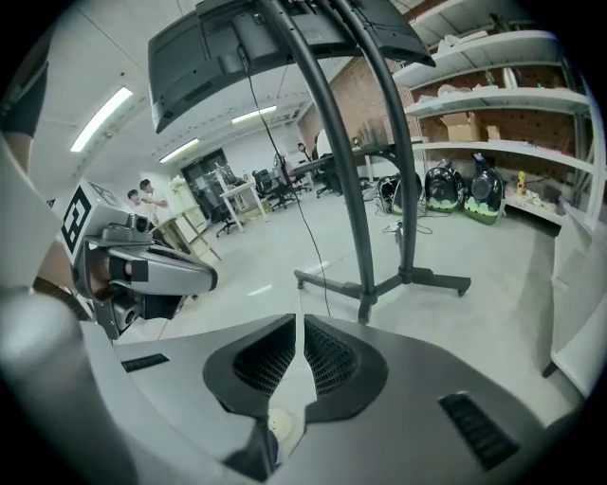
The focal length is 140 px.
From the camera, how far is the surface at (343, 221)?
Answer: ~1507 millimeters
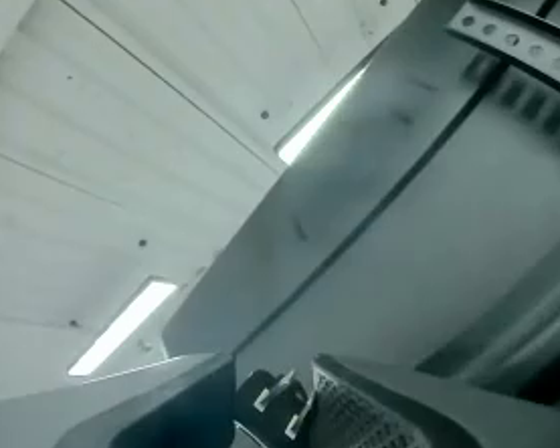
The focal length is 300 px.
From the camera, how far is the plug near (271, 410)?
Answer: ~105 millimeters
